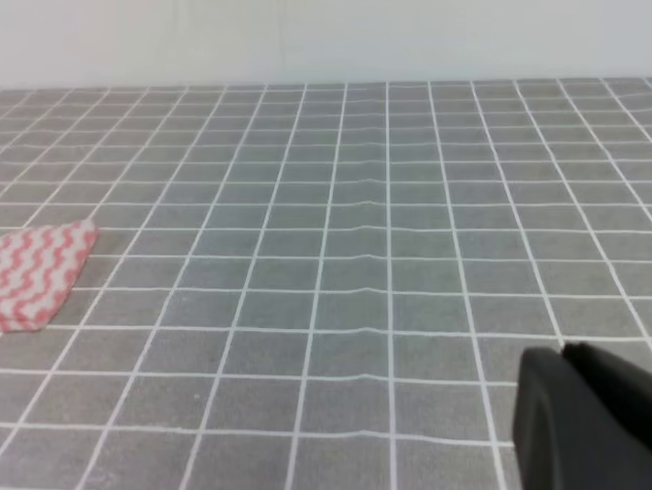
**Okay, how far behind pixel (x=73, y=329) does pixel (x=444, y=52) sit, in m?**
0.34

**Okay, how far behind pixel (x=401, y=366) does pixel (x=215, y=117) sit, in m?**
0.32

**how far between pixel (x=401, y=366) and pixel (x=215, y=117)
Measure in m.**
0.40

**depth from camera for pixel (x=456, y=32)
Measure in m.**
0.69

**How far away does pixel (x=160, y=126) sit from the point where this was shot, in m?**
0.63

**Find the real distance, not the image one, between pixel (x=160, y=126) and pixel (x=73, y=329). Measure in m.**
0.31

**Taking 2 meters as the threshold, is pixel (x=614, y=24) beyond it from the camera?**
no

